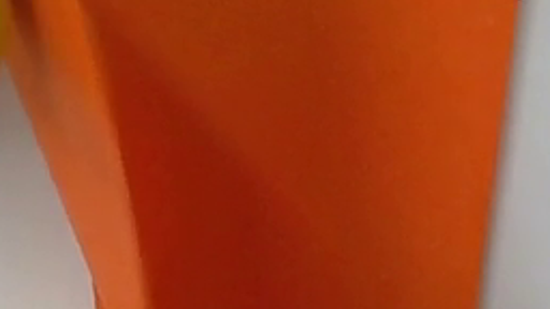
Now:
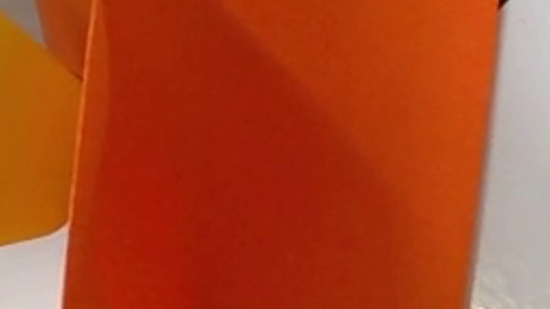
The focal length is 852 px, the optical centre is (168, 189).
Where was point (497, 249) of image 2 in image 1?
[496, 252]
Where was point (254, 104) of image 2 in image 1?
[243, 74]
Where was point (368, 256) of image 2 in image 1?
[359, 247]
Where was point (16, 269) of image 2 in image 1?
out of view
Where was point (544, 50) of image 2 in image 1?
out of view
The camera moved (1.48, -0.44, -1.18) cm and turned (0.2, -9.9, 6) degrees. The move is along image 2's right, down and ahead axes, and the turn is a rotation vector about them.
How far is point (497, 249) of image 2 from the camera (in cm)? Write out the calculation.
Same point in image 1: (496, 252)
Lens distortion: small
With the camera's turn undone = (496, 252) rotated by (-0.2, 9.9, -6) degrees = (684, 215)
Disparity in x = 684 − 497 = 187 px
Pixels from centre = 684 − 168 = 516 px
Depth = (focal length × move right − pixels from centre × move ahead) ÷ disparity = (852 × 1.48 − 516 × (-1.18)) ÷ 187 = (1260.96 − (-608.88)) ÷ 187 = 1869.84 ÷ 187 = 10.0 cm
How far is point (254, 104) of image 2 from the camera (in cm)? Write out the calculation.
Same point in image 1: (243, 74)
Lens distortion: small
With the camera's turn undone = (243, 74) rotated by (-0.2, 9.9, -6) degrees = (382, 58)
Disparity in x = 382 − 254 = 128 px
Pixels from centre = 382 − 168 = 214 px
Depth = (focal length × move right − pixels from centre × move ahead) ÷ disparity = (852 × 1.48 − 214 × (-1.18)) ÷ 128 = (1260.96 − (-252.52)) ÷ 128 = 1513.48 ÷ 128 = 11.8 cm
